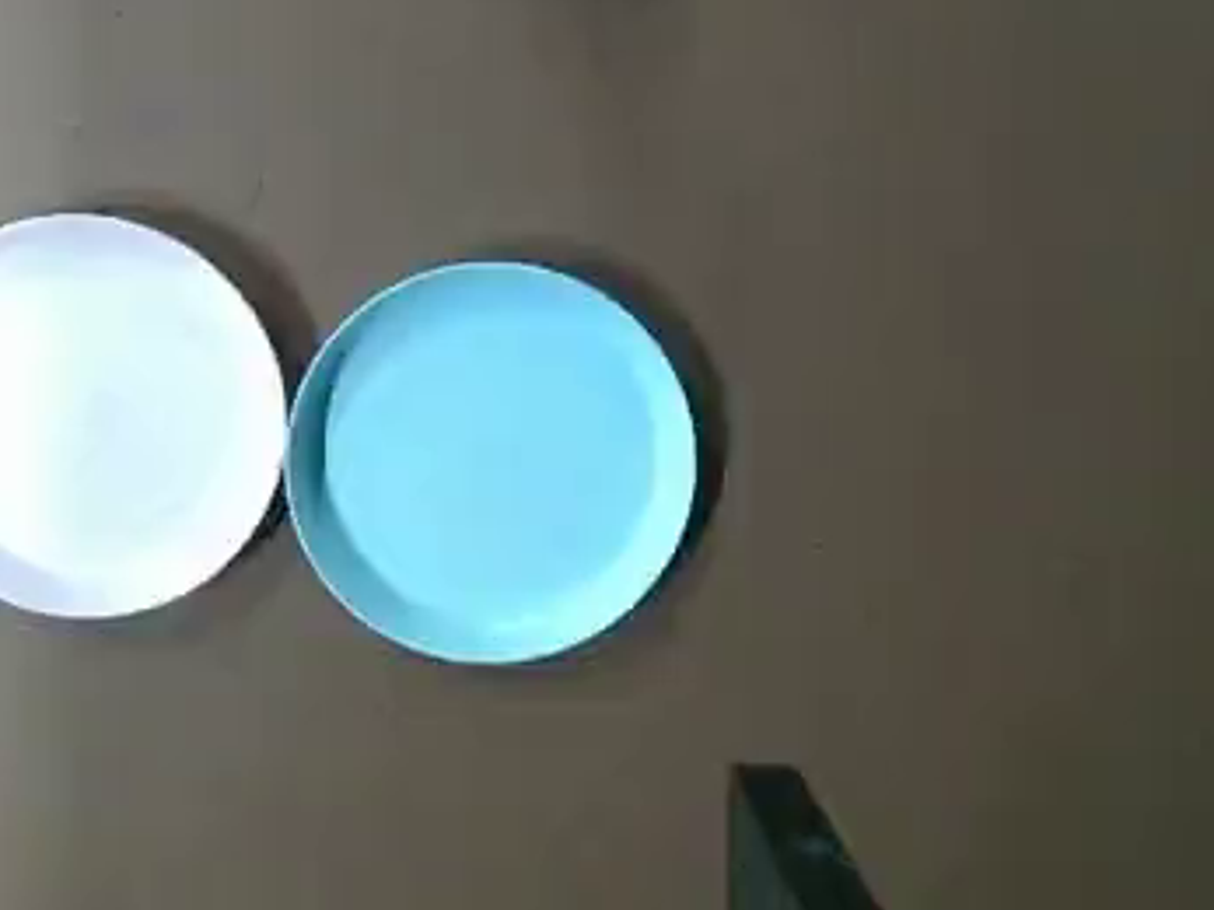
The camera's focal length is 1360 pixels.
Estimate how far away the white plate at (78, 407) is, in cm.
62.6
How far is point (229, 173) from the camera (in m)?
0.607
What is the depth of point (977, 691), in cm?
63.4
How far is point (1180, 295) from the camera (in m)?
0.607
